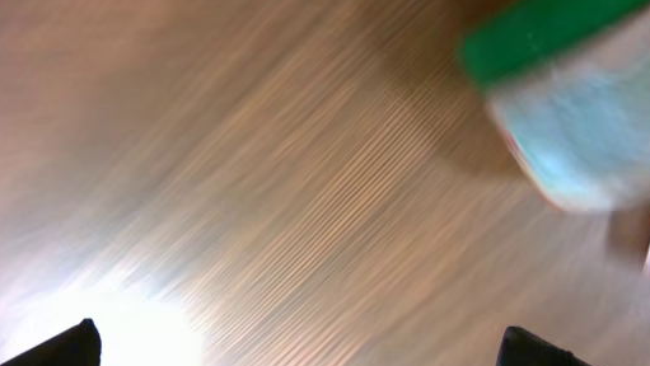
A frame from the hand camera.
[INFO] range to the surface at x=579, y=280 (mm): 222
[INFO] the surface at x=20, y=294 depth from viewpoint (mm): 225
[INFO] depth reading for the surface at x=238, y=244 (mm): 220
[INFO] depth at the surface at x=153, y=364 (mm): 230
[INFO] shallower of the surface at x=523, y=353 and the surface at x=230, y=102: surface at x=523, y=353
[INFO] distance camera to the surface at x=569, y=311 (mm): 225
